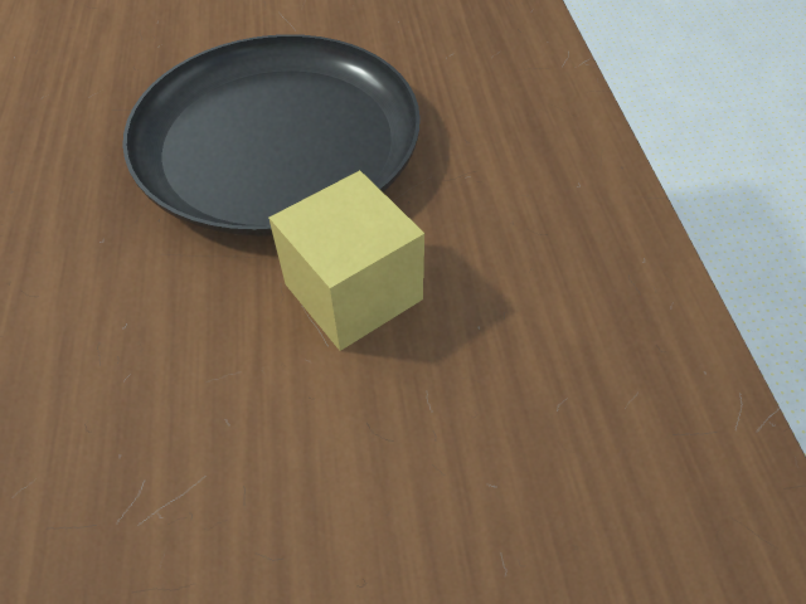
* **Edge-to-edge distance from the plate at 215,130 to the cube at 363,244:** 7 millimetres
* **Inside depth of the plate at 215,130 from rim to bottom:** 15 millimetres
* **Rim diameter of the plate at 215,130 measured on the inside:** 157 millimetres
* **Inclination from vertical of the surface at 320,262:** 90 deg
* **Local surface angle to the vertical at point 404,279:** 0 deg
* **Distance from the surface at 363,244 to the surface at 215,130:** 160 millimetres
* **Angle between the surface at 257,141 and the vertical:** 90 deg
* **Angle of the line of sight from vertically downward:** 36 deg
